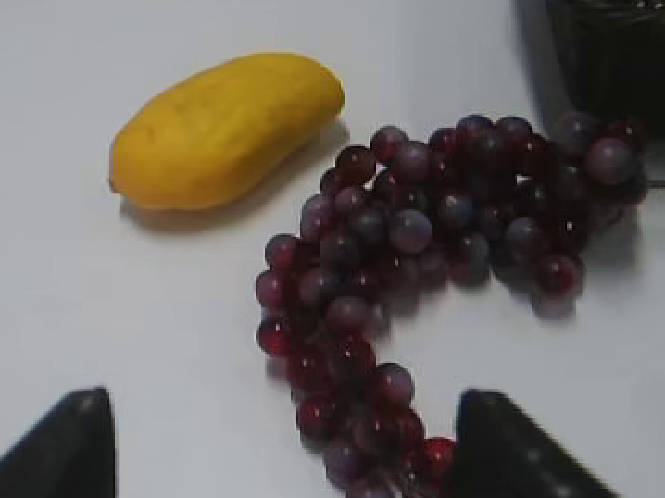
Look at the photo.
Measured from the camera, the grapes at (428, 261) is 37.8 cm away.
Measured from the camera, the point at (243, 465) is 35.1 cm away.
Measured from the camera, the point at (236, 373) is 37.5 cm away.
Measured from the camera, the point at (284, 367) is 37.7 cm away.
Measured from the camera, the point at (438, 191) is 37.2 cm away.
Measured from the camera, the point at (167, 380) is 37.1 cm away.
The distance from the point at (284, 367) to the grapes at (428, 261) is 7.4 cm.
A string stretched from the point at (243, 465) to the point at (228, 145) would measure 13.6 cm.
